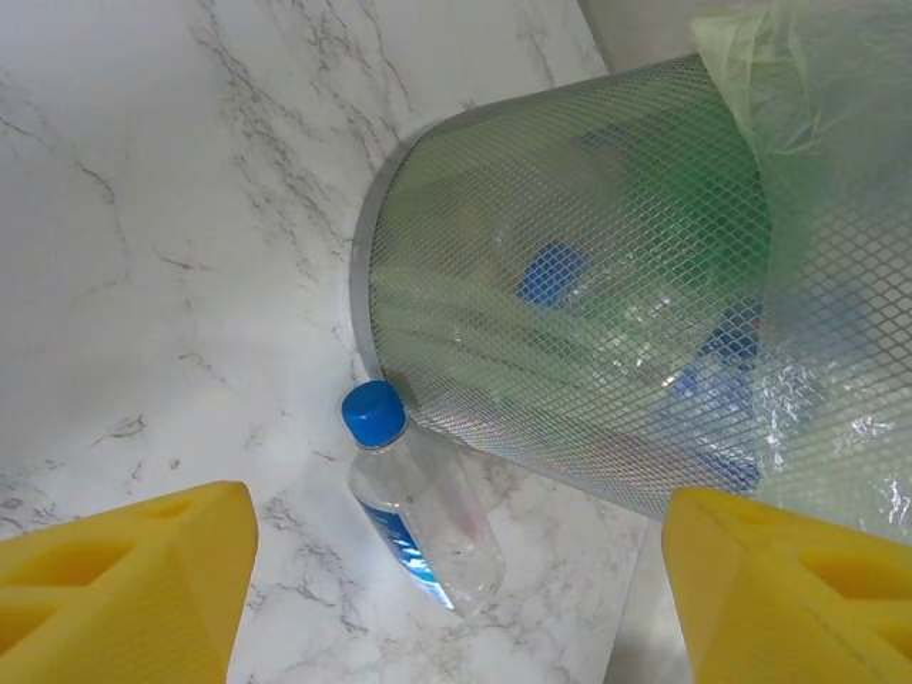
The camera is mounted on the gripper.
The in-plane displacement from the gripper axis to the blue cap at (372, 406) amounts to 45 mm left and 95 mm down.
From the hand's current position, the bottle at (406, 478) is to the left.
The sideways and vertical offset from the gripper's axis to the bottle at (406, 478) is 28 mm left and 132 mm down.
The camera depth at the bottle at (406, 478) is 289 mm.
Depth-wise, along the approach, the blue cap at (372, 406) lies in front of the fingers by 159 mm.
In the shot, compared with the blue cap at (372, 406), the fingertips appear lower.
